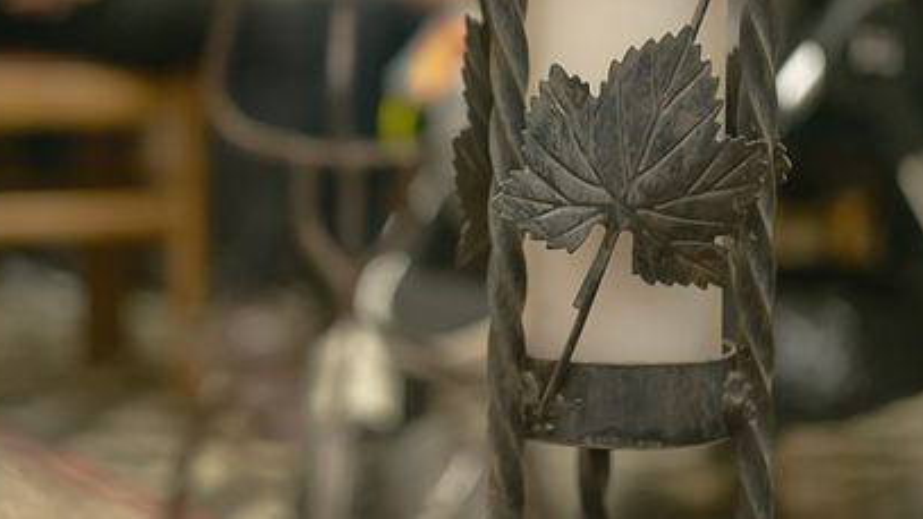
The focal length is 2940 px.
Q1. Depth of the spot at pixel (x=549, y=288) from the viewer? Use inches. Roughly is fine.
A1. 56 in

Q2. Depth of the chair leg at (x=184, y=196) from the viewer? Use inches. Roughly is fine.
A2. 107 in

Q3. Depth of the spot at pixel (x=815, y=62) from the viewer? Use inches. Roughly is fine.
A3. 77 in

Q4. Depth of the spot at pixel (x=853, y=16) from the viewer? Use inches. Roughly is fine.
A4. 77 in

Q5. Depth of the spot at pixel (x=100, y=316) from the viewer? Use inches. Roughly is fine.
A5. 116 in

